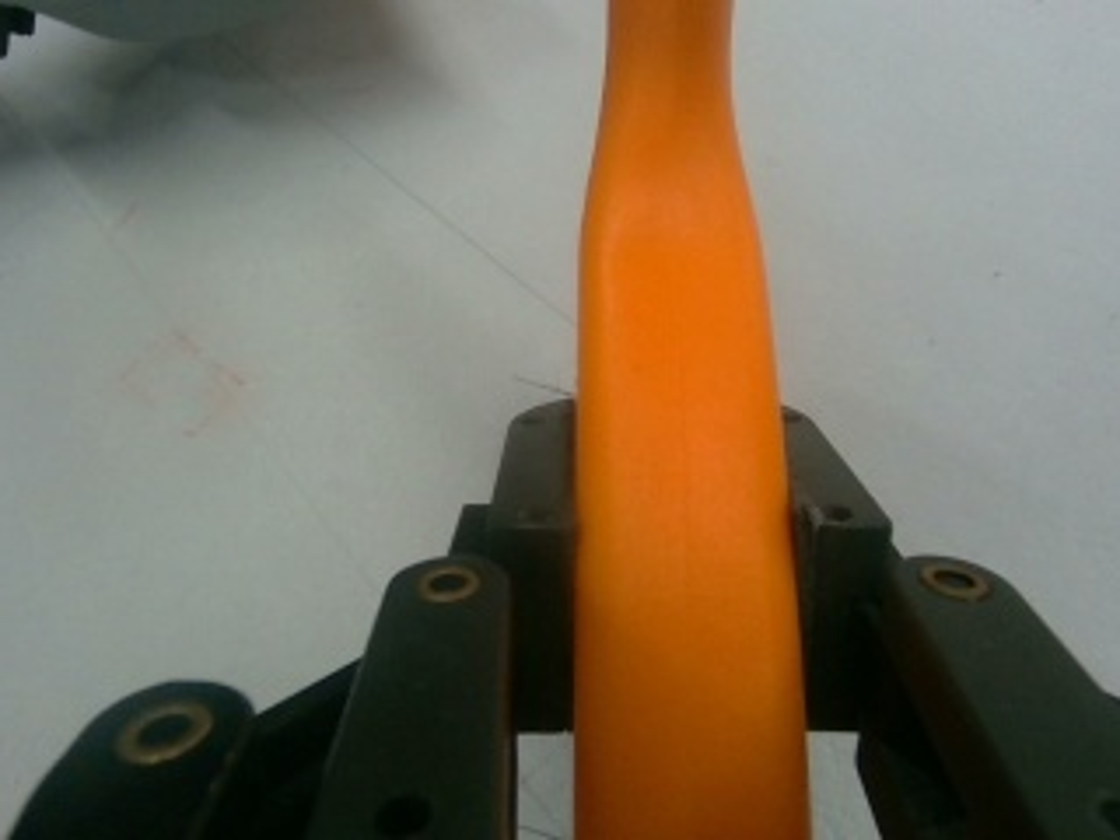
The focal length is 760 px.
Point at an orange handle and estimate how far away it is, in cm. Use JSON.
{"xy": [687, 722], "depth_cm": 7.2}
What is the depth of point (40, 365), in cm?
26.3
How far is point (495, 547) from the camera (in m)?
0.077
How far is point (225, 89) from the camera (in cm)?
32.6
